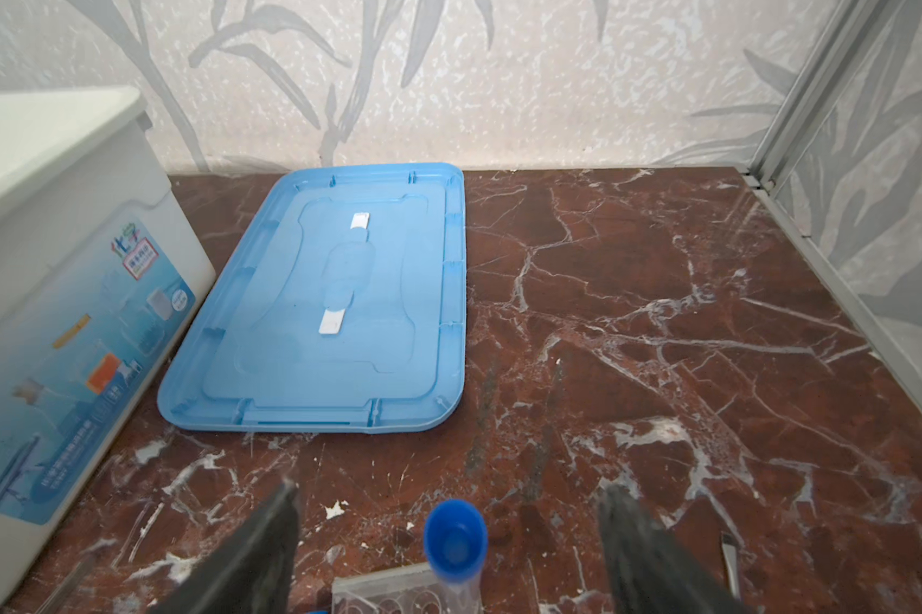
### Suppose the planner mirrors the frame horizontally. Which side, left or right, holds the white bin near (76,273)?
Right.

### Sideways bump of the lid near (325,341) with the gripper: leading edge is right or left, camera view?
Left.

